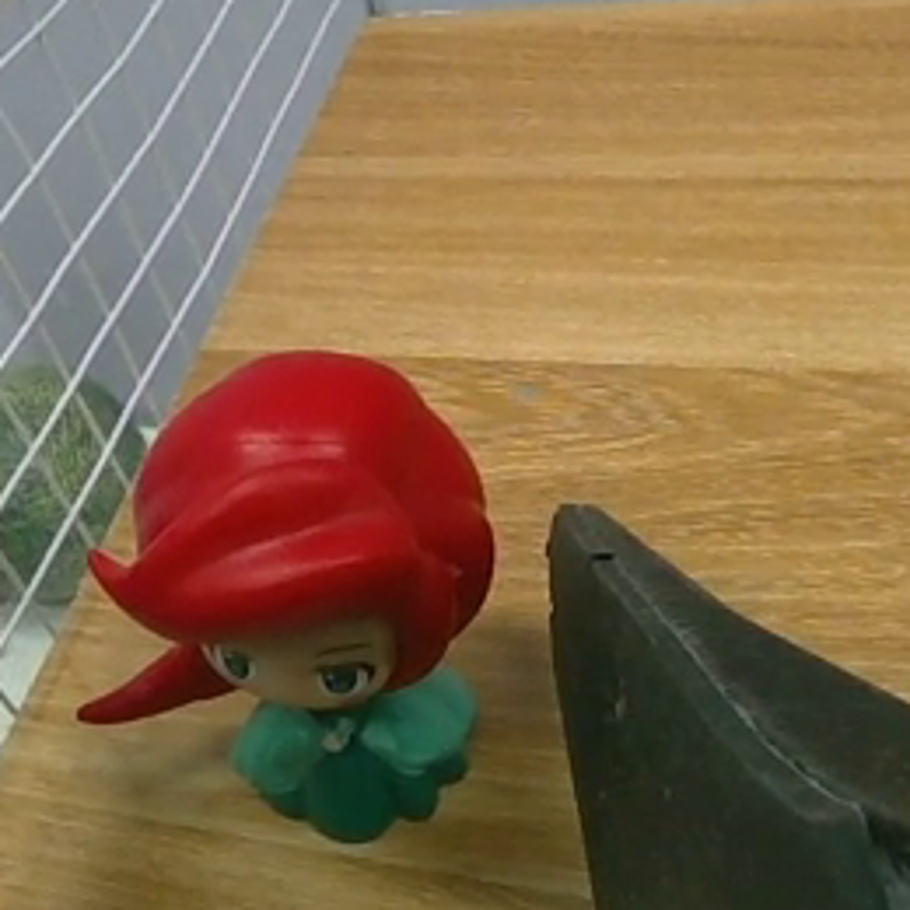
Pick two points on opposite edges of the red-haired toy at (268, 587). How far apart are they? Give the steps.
Real size ≈ 3.7 cm
Opposite edges: (91, 566), (473, 613)
Size in the image = sqrt((473 - 91)^2 + (613 - 566)^2) = 385 px
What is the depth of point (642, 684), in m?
0.10
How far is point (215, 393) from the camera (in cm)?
13.3
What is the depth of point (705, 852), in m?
0.09
